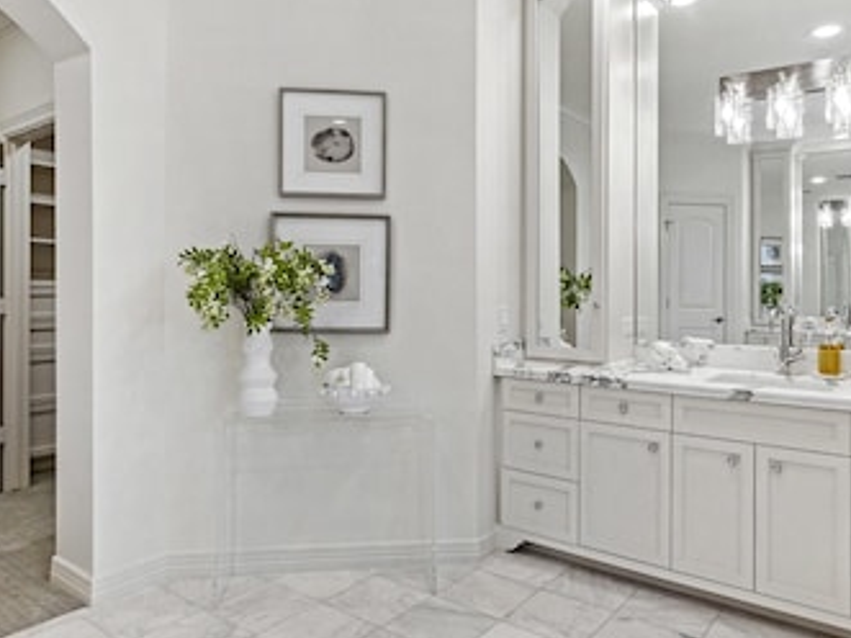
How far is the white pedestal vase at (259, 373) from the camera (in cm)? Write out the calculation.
Edges: (259, 331), (259, 417)
Real size ≈ 34.0 cm
Size in the image = 417 - 331 = 86 px
Focal length ≈ 700 px
Depth = focal length × real size / size in the image = 700 × 34.0 / 86 = 276.7 cm
